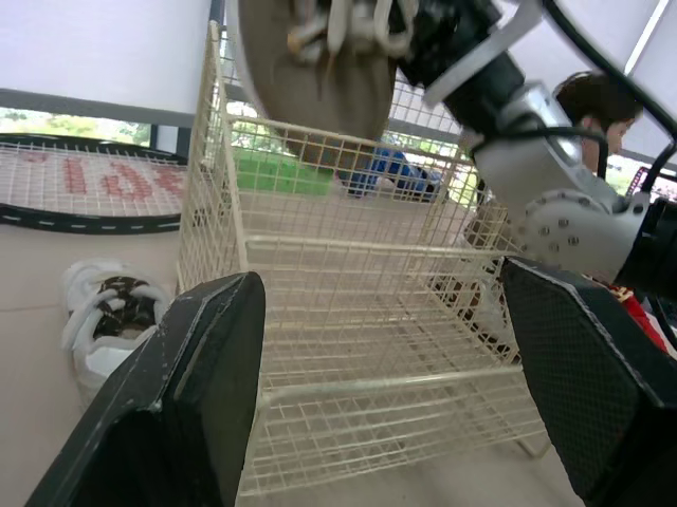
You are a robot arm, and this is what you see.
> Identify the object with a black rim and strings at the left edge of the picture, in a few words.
A racket with red lettering
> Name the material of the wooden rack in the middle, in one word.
Wire
> So is point column 416, row 482 further from the camera than 0.1 meters, would you say?
yes
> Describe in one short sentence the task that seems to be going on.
Robot arms seem to be putting shoes on a rack.
